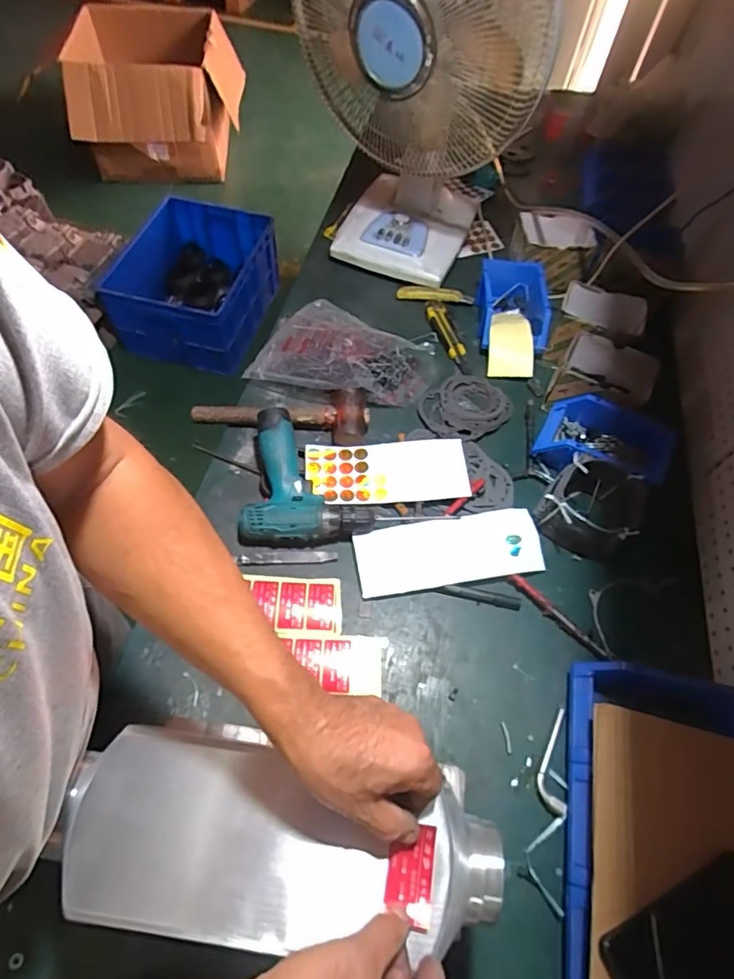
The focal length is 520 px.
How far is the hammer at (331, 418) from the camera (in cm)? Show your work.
Edge pixels: (190, 417), (369, 417)
Physical size across the line of sight: about 28.6 cm
Size in the image = 369 - 190 = 179 px
Depth = focal length * physical size / size in the image = 520 * 28.6 / 179 = 83.1 cm
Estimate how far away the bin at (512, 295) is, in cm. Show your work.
Edge pixels: (537, 262), (537, 355)
Physical size across the line of sight: about 17.2 cm
Size in the image = 355 - 262 = 93 px
Depth = focal length * physical size / size in the image = 520 * 17.2 / 93 = 96.2 cm
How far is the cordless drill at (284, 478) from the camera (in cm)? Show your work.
Edge pixels: (280, 407), (280, 547)
Physical size across the line of sight: about 20.2 cm
Size in the image = 547 - 407 = 140 px
Depth = focal length * physical size / size in the image = 520 * 20.2 / 140 = 75.0 cm
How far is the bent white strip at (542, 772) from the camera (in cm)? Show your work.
Edge pixels: (560, 708), (562, 818)
Physical size across the line of sight: about 13.0 cm
Size in the image = sqrt((562 - 560)^2 + (818 - 708)^2) = 110 px
Depth = focal length * physical size / size in the image = 520 * 13.0 / 110 = 61.5 cm
